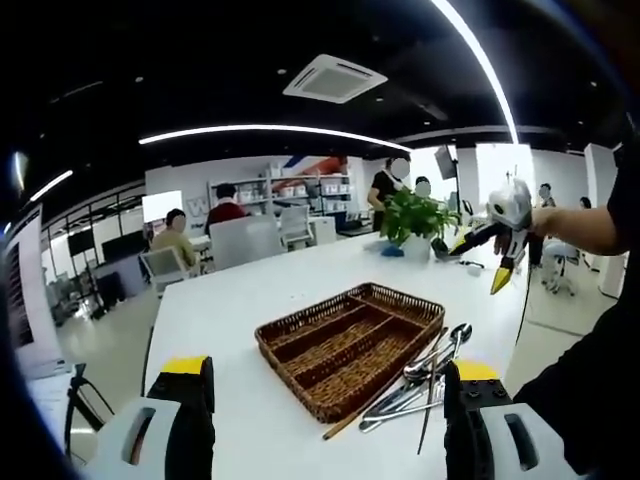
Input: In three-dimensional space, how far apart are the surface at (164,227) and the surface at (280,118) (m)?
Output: ~2.601 m.
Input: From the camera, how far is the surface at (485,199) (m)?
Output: ~3.550 m.
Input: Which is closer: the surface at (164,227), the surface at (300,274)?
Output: The surface at (300,274).
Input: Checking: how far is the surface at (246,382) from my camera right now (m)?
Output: ~0.322 m.
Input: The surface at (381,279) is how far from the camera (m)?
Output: ~0.754 m.
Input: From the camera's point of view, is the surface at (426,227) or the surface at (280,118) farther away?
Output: The surface at (280,118).
